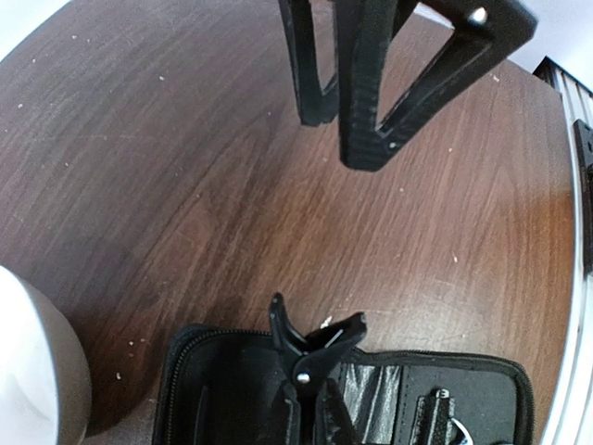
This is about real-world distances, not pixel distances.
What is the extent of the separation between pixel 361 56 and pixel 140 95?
0.22 metres

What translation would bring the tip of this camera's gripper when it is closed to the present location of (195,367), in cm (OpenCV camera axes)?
(-5.1, 0.9, 3.5)

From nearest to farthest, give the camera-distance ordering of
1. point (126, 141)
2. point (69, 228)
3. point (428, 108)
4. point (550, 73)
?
point (428, 108) → point (69, 228) → point (126, 141) → point (550, 73)

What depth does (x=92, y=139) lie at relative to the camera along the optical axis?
7.90 inches

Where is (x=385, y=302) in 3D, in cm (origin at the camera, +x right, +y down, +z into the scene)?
(4.7, 4.1, 17.3)

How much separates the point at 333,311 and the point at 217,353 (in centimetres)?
6.8

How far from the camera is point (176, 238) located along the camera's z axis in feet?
0.58

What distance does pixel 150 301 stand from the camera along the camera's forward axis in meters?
0.16

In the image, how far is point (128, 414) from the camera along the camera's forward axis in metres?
0.14

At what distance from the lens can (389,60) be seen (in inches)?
10.08

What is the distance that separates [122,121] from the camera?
20.8 centimetres

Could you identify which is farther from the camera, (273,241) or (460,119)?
(460,119)

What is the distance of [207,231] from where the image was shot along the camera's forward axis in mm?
181

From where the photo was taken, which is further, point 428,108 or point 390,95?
point 390,95

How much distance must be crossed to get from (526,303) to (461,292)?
59 millimetres

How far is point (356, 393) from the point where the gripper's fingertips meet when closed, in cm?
6.6

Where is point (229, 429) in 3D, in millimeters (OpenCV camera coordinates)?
(-35, 93, 123)

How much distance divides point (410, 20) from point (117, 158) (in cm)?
33.9

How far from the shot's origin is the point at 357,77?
77 millimetres

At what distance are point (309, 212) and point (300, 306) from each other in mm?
57

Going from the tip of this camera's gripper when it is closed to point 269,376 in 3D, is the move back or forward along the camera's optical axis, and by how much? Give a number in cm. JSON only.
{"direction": "forward", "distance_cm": 4.2}

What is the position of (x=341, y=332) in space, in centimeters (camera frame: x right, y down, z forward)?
(1.0, 2.8, 8.4)

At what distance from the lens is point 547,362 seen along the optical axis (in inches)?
6.41

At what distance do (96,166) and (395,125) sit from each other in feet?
0.68

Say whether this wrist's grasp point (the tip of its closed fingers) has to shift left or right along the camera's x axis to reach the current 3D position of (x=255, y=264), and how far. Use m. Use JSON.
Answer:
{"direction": "left", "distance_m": 0.029}

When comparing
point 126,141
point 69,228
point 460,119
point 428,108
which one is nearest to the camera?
point 428,108

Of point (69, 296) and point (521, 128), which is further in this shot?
point (521, 128)
